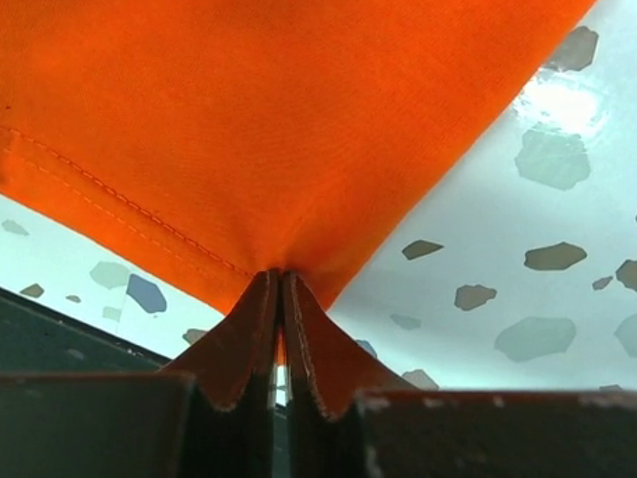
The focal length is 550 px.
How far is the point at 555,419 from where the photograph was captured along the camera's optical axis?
0.033m

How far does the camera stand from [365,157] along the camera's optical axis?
126 mm

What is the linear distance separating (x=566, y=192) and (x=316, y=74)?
2.51 inches

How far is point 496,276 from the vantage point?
0.478 feet

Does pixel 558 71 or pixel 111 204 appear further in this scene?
pixel 111 204

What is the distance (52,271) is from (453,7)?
0.462 ft

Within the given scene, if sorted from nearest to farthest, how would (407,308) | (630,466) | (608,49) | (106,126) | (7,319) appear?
(630,466), (608,49), (106,126), (407,308), (7,319)

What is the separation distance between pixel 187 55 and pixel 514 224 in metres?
0.087

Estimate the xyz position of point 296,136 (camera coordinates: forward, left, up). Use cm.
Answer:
(12.5, 0.5, 2.3)

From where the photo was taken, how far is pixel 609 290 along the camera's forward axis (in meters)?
0.143

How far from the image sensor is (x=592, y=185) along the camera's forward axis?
0.418ft

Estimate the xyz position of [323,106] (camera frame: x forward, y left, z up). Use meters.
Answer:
(0.120, -0.001, 0.029)

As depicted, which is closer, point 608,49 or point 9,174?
point 608,49

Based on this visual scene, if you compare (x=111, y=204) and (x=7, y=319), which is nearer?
(x=111, y=204)

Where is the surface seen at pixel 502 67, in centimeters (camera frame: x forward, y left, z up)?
(11.3, -3.7, 3.5)

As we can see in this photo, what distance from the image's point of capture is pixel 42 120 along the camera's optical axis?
0.132 m

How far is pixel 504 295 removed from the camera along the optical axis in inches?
5.85

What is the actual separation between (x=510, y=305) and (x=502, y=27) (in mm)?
74

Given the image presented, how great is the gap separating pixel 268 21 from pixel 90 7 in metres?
0.039

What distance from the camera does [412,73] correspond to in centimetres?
11.5

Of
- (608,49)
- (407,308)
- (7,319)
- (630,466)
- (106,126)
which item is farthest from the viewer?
(7,319)

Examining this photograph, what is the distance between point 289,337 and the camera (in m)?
0.109

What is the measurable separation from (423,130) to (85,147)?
83mm
